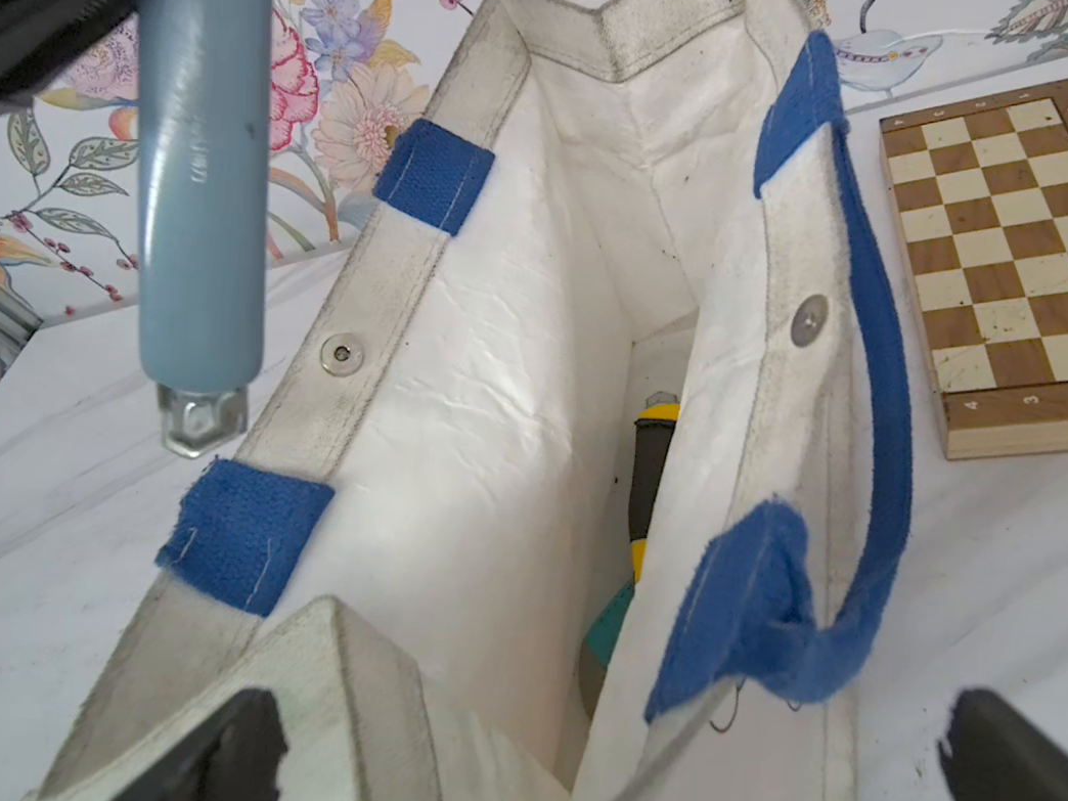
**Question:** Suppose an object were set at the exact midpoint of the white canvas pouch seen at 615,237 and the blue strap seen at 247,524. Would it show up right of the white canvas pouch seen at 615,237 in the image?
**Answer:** no

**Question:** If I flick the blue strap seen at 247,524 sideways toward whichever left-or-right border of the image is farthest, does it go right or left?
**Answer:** right

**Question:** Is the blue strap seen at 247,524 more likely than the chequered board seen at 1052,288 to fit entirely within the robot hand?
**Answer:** yes

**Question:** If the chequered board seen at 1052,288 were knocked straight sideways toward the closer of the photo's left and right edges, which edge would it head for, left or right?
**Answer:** right

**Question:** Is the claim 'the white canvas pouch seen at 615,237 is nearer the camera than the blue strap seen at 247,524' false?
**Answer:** yes

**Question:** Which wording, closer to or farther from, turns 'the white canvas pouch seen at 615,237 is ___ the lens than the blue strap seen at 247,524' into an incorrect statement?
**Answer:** closer to

